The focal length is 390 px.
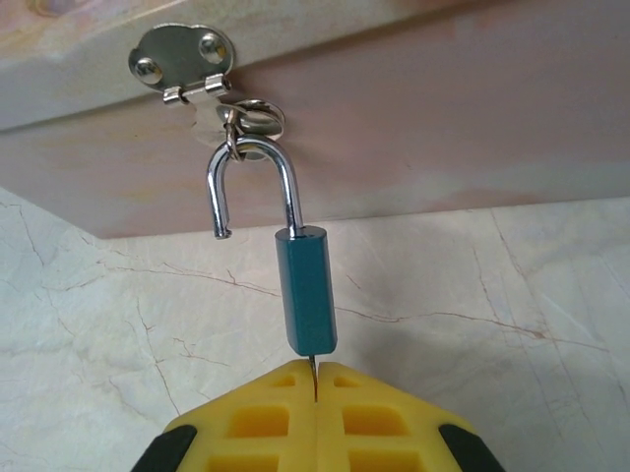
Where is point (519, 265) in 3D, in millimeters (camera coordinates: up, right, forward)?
(-8, 58, 107)

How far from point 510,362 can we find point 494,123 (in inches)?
2.33

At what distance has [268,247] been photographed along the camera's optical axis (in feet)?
0.466

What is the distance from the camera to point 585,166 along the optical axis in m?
0.095

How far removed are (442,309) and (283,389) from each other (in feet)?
0.179

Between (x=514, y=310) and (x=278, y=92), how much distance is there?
8.2 cm

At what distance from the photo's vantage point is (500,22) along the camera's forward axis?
6.3 centimetres

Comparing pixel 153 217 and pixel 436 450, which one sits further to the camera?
pixel 153 217

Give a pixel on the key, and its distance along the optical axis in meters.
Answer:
[313, 374], 0.084 meters

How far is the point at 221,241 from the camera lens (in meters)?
0.152

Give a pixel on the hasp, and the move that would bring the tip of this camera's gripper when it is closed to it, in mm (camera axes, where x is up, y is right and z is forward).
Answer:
(182, 61), offset (68, -25, -21)

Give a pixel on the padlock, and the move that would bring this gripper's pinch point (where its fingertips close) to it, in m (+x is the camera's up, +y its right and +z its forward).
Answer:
(306, 289), offset (0.024, -0.002, -0.009)

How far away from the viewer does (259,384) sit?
7.9cm

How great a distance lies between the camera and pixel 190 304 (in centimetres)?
14.4

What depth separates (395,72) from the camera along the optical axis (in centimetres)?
7.4

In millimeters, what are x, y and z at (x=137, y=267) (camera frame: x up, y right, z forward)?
(-13, -73, 163)

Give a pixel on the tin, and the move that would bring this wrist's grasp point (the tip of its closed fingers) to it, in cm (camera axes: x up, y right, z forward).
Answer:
(443, 109), offset (6.2, 2.7, -1.0)

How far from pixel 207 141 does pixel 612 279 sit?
108 millimetres

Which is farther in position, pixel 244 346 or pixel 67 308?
pixel 67 308

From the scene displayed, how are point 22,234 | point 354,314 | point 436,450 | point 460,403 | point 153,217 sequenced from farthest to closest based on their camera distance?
point 22,234
point 153,217
point 354,314
point 460,403
point 436,450

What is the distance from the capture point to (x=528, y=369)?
96 millimetres
